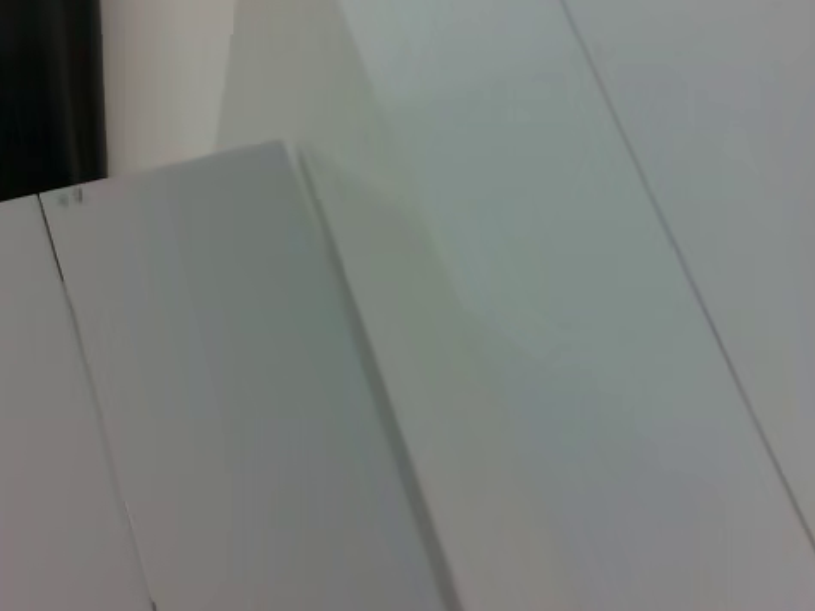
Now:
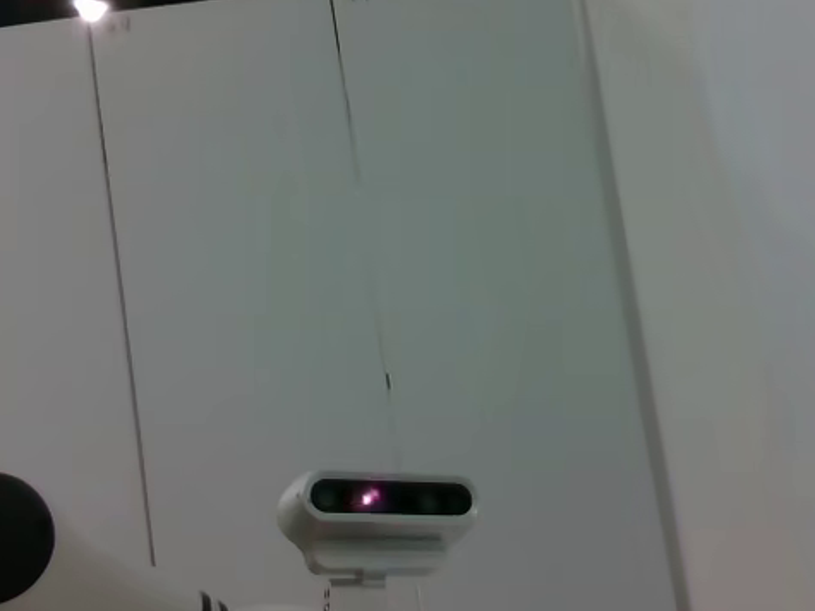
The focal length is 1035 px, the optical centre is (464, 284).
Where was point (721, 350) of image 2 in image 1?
[503, 501]
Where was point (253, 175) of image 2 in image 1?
out of view
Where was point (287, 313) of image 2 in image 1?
[26, 559]
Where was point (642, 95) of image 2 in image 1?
[380, 257]
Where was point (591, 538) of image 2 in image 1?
out of view
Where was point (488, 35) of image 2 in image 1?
[218, 224]
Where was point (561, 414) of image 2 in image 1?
[357, 608]
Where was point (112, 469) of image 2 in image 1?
out of view
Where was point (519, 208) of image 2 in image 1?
[277, 394]
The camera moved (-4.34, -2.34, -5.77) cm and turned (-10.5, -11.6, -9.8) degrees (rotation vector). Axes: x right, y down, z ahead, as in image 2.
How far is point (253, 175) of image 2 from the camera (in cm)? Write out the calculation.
Match in image 1: out of view, so can't triangulate
Depth ≈ 147.0 cm
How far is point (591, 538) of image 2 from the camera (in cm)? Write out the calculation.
Match in image 1: out of view, so can't triangulate
Depth ≈ 137.7 cm
